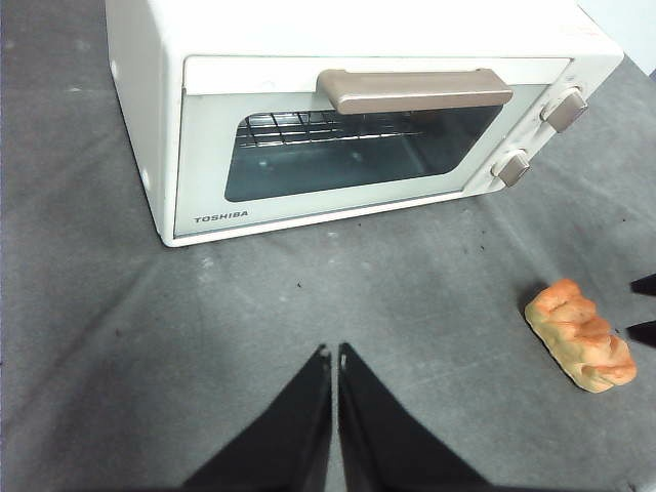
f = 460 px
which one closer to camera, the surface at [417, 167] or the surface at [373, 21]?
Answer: The surface at [373, 21].
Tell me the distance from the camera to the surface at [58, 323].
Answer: 32.7 cm.
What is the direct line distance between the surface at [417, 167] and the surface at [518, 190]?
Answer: 15.9 cm.
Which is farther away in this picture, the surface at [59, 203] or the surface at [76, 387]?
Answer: The surface at [59, 203].
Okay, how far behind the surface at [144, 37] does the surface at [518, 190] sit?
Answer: 31.4 cm.
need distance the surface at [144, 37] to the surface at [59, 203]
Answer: 18.1 cm.
